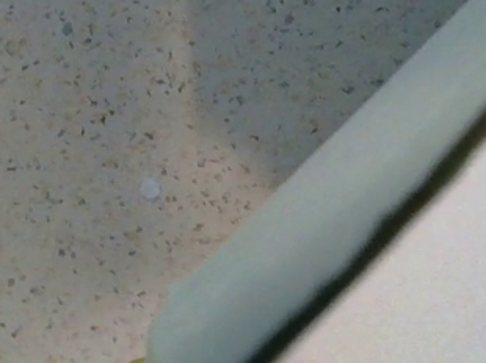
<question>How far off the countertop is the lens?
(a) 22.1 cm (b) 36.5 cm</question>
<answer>a</answer>
